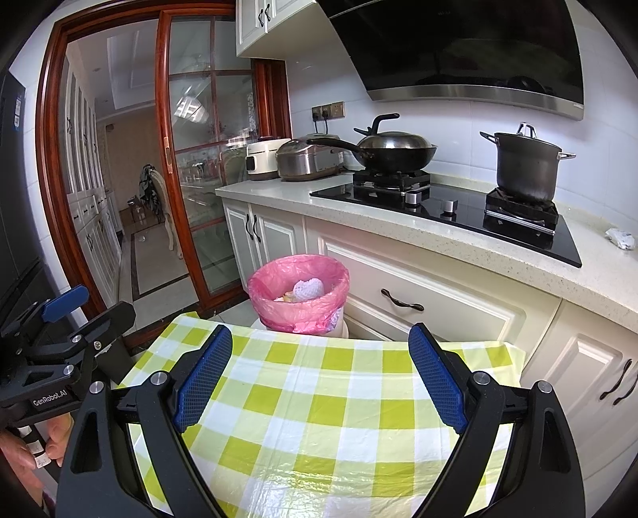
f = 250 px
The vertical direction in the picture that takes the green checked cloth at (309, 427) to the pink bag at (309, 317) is up.
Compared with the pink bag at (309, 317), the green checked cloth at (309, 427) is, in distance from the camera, closer.
